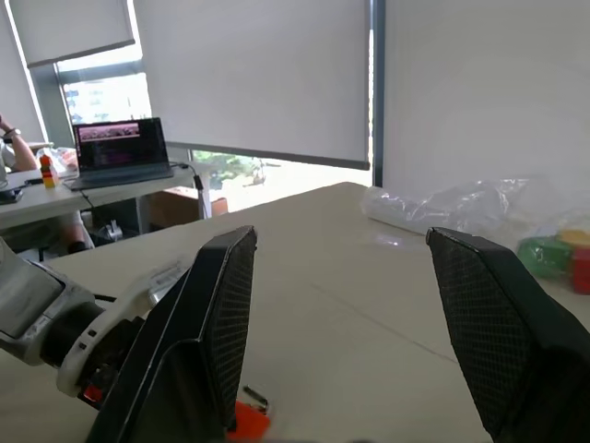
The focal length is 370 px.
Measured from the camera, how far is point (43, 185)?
3.710 feet

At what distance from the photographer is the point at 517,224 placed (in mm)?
544

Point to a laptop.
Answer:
(121, 151)

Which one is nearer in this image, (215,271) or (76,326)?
(215,271)

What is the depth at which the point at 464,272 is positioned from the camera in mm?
81

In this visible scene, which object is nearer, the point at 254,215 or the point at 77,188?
the point at 254,215

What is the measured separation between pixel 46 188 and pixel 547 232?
1263 mm

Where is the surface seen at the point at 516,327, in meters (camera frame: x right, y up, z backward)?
(0.039, -0.018, -0.062)

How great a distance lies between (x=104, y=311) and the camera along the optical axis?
0.254m

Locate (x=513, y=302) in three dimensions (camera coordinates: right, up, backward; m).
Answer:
(0.039, -0.014, -0.064)

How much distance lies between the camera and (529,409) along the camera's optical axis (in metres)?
0.061

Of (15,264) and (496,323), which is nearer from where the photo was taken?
(496,323)

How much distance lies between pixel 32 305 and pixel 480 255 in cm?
28.6

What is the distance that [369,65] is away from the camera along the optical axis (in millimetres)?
960

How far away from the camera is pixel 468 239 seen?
0.085 m

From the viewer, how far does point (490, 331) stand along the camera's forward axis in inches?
2.74

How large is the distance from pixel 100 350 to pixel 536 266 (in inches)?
19.17
